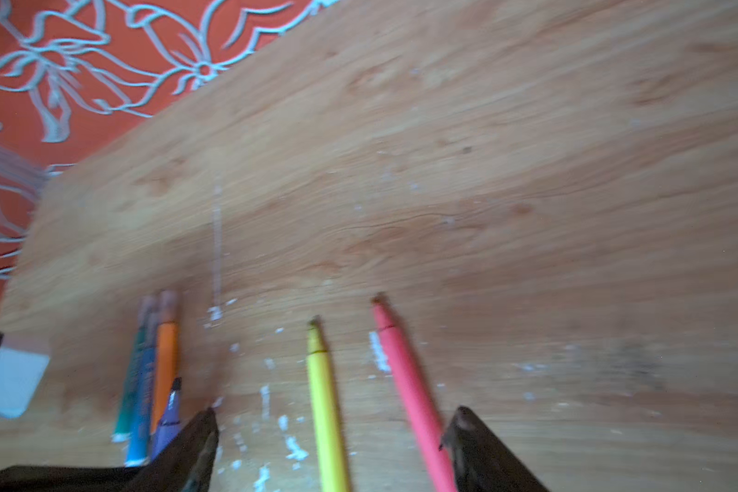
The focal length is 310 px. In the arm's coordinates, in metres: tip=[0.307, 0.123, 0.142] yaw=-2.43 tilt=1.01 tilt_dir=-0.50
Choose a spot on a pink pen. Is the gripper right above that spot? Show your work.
Pink pen: at (404, 369)
Spot straight below the gripper: (424, 415)
Offset right in the picture ≈ -0.010 m
Offset up in the picture ≈ 0.024 m
Picture right, in the arm's axes = (cos(yaw), sin(yaw)) = (cos(-2.43), sin(-2.43)) = (-0.757, -0.653)
Picture up, in the arm's axes = (-sin(yaw), cos(yaw)) = (0.653, -0.757)
Move = offset right × picture right + offset up × picture up = -0.010 × (-0.757, -0.653) + 0.024 × (0.653, -0.757) = (0.023, -0.012) m
Target = tip + move = (0.307, 0.123) + (0.023, -0.012) = (0.330, 0.111) m
Distance to move = √(0.023² + (-0.012)²) = 0.026 m
Lined up (within 0.02 m)? 0.026 ≥ 0.02, so no
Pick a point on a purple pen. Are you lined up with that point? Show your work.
Purple pen: at (170, 423)
Spot straight below the gripper: (424, 415)
Offset right in the picture ≈ -0.153 m
Offset up in the picture ≈ -0.004 m
Picture right, in the arm's axes = (cos(yaw), sin(yaw)) = (cos(-2.43), sin(-2.43)) = (-0.757, -0.653)
Picture up, in the arm's axes = (-sin(yaw), cos(yaw)) = (0.653, -0.757)
Move = offset right × picture right + offset up × picture up = -0.153 × (-0.757, -0.653) + (-0.004) × (0.653, -0.757) = (0.113, 0.103) m
Target = tip + move = (0.307, 0.123) + (0.113, 0.103) = (0.420, 0.226) m
Distance to move = √(0.113² + 0.103²) = 0.153 m
Lined up (within 0.02 m)? 0.153 ≥ 0.02, so no
